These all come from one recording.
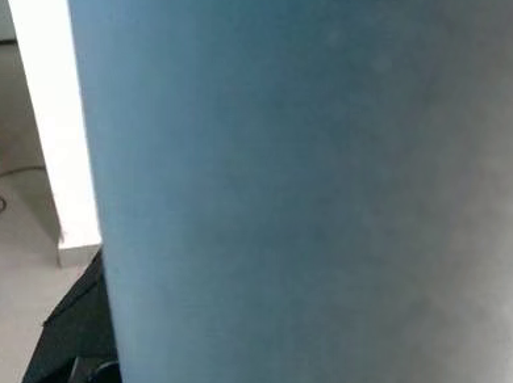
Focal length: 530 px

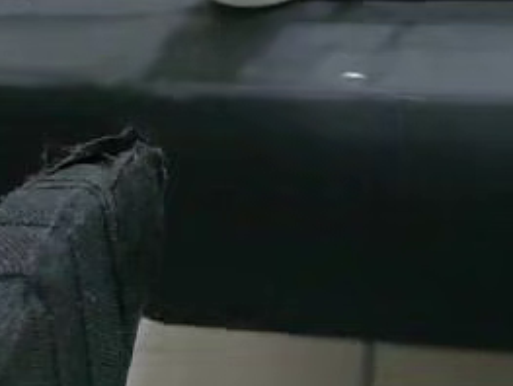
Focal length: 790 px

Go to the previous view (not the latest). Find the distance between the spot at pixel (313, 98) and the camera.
5 cm

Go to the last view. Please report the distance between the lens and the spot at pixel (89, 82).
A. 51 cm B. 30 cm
B. 30 cm

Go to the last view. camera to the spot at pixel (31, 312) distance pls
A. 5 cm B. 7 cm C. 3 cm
B. 7 cm

